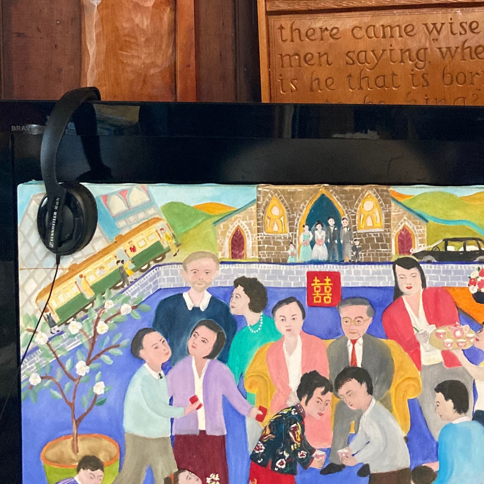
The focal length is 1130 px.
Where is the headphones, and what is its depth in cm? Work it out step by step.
Pixel: (65, 197)
Edges: (65, 253), (66, 92)
Size in pixels = √((66 - 65)² + (253 - 92)²) = 161 px
Real size ≈ 20.5 cm
Distance = focal length × real size / size in pixels = 1130 × 20.5 / 161 = 143.9 cm
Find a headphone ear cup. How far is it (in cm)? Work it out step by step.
Pixel: (70, 220)
Edges: (55, 253), (84, 186)
Size in pixels = √((84 - 55)² + (253 - 186)²) = 73 px
Real size ≈ 9.4 cm
Distance = focal length × real size / size in pixels = 1130 × 9.4 / 73 = 145.5 cm
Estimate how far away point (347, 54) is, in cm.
183.7
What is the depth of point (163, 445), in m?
1.45
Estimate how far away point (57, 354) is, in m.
1.46
